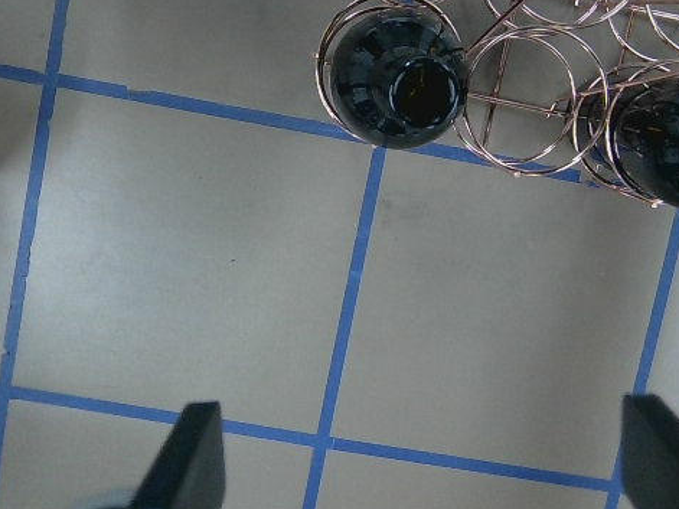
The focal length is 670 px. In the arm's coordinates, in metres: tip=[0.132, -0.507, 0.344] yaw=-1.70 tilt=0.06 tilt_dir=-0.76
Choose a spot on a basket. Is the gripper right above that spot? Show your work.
Basket: at (537, 10)
Spot straight below the gripper: (368, 226)
Error right in the image ≈ 0.127 m
Error up in the image ≈ 0.158 m
Image right, in the arm's axes = (cos(yaw), sin(yaw)) = (cos(-1.70), sin(-1.70)) = (-0.129, -0.992)
Image up, in the arm's axes = (-sin(yaw), cos(yaw)) = (0.992, -0.129)
Move = error right · image right + error up · image up = 0.127 · (-0.129, -0.992) + 0.158 · (0.992, -0.129) = (0.140, -0.146) m
New position = tip + move = (0.132, -0.507) + (0.140, -0.146) = (0.272, -0.653) m
Length of the move = √(0.140² + (-0.146)²) = 0.202 m
Lined up (within 0.02 m)? 0.202 ≥ 0.02, so no
